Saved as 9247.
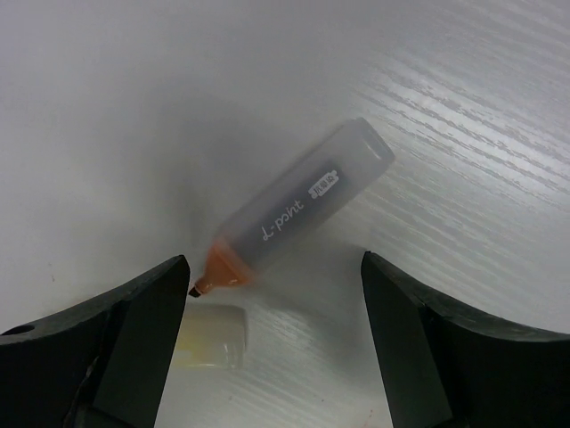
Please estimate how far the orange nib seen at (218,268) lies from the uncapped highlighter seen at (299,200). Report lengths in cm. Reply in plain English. Measured point to point, the orange nib seen at (218,268) and the uncapped highlighter seen at (299,200) are 4.4 cm apart.
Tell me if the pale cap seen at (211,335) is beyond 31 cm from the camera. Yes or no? no
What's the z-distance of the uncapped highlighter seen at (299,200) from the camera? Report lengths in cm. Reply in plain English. The depth of the uncapped highlighter seen at (299,200) is 14.7 cm.
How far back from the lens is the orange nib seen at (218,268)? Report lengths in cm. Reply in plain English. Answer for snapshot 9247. By my estimate, the orange nib seen at (218,268) is 14.8 cm from the camera.
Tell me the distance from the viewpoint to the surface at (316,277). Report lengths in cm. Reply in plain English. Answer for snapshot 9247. The camera is separated from the surface at (316,277) by 15.4 cm.
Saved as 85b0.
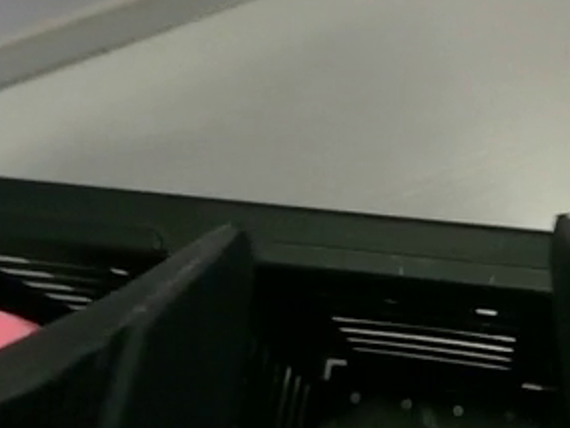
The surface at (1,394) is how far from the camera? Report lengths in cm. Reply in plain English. From the lens, the surface at (1,394) is about 8.1 cm away.
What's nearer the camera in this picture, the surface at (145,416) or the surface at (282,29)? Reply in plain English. In this photo, of the surface at (145,416) and the surface at (282,29), the one closer to the camera is the surface at (145,416).
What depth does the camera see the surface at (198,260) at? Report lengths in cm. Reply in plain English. Relative to the camera, the surface at (198,260) sits at a depth of 12.8 cm.
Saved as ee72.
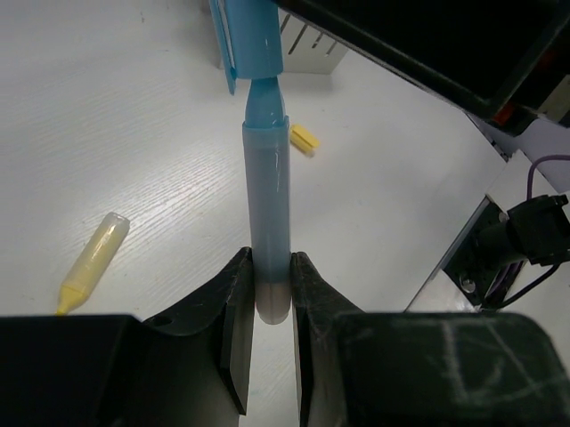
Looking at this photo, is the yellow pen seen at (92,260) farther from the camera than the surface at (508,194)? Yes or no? no
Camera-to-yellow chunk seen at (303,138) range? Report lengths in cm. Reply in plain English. The estimated depth of the yellow chunk seen at (303,138) from the camera is 46.3 cm.
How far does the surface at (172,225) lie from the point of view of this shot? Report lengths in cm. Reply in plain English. The range from the camera to the surface at (172,225) is 36.0 cm.
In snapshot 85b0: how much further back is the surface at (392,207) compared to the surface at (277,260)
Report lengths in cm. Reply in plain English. The camera's distance to the surface at (392,207) is greater than its distance to the surface at (277,260) by 13.9 cm.
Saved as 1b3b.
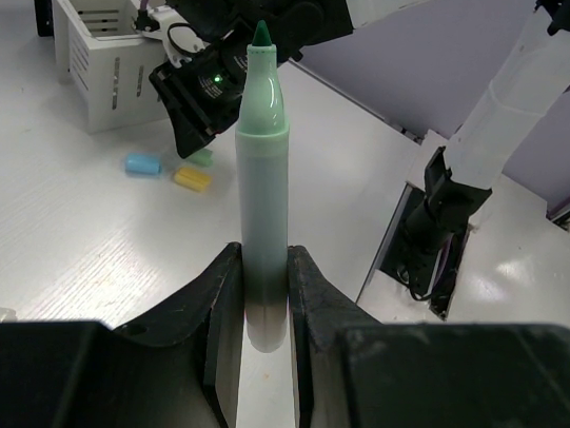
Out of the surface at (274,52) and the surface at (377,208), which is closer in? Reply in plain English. Of the surface at (274,52) and the surface at (377,208), the shallower in depth is the surface at (274,52).
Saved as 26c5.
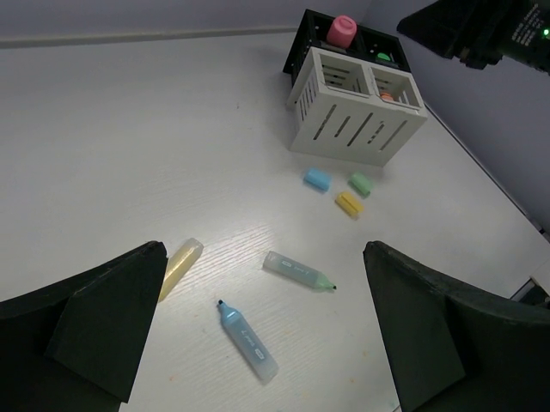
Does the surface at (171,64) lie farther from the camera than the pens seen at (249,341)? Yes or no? yes
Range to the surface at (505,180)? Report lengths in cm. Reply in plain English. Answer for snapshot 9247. Relative to the camera, the surface at (505,180) sits at a depth of 13.8 cm.
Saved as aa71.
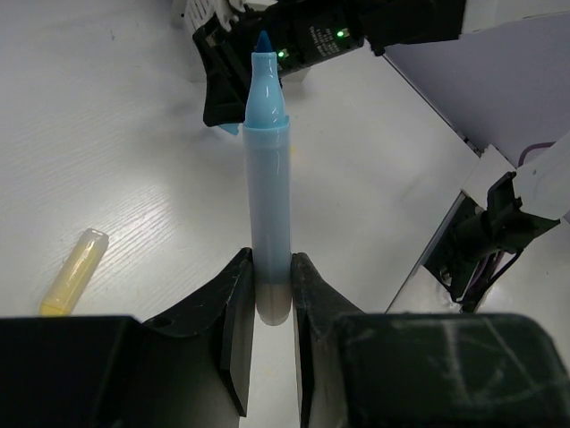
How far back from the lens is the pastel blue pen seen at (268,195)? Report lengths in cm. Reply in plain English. The pastel blue pen seen at (268,195) lies at roughly 11.9 cm from the camera.
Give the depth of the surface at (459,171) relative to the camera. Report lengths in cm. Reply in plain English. The surface at (459,171) appears at a camera distance of 65.1 cm.
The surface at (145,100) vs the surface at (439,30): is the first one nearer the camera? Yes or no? no
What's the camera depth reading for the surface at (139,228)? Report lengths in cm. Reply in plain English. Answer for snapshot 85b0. Seen from the camera, the surface at (139,228) lies at a depth of 19.6 cm.
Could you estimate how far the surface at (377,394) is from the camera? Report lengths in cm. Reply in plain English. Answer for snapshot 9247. The camera's distance to the surface at (377,394) comes out to 16.3 cm.
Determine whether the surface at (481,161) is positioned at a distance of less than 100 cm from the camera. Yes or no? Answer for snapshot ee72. yes
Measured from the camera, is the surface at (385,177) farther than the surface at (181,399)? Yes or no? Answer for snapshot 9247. no
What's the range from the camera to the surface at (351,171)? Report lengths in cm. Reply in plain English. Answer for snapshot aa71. In camera coordinates, the surface at (351,171) has a depth of 53.2 cm.
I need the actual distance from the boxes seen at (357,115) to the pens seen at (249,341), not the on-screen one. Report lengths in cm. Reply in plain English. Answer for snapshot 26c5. The actual distance between the boxes seen at (357,115) and the pens seen at (249,341) is close to 35.5 cm.
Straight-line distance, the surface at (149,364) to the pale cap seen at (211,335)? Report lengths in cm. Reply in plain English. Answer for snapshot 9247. Taking depth into account, the surface at (149,364) and the pale cap seen at (211,335) are 5.3 cm apart.
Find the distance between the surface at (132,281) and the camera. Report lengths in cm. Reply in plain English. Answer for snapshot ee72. The surface at (132,281) appears at a camera distance of 32.5 cm.
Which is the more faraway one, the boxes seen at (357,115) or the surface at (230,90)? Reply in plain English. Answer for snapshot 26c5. Of the boxes seen at (357,115) and the surface at (230,90), the more remote from the camera is the surface at (230,90).
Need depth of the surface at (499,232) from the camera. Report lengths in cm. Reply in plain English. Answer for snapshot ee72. The camera is separated from the surface at (499,232) by 50.1 cm.
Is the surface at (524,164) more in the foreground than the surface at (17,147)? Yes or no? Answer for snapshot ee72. no
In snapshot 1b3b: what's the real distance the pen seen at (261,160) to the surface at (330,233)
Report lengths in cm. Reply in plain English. Between the pen seen at (261,160) and the surface at (330,233), the distance is 46.8 cm.
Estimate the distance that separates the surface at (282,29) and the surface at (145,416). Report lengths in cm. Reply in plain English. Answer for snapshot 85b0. The 3D distance between the surface at (282,29) and the surface at (145,416) comes to 29.1 cm.
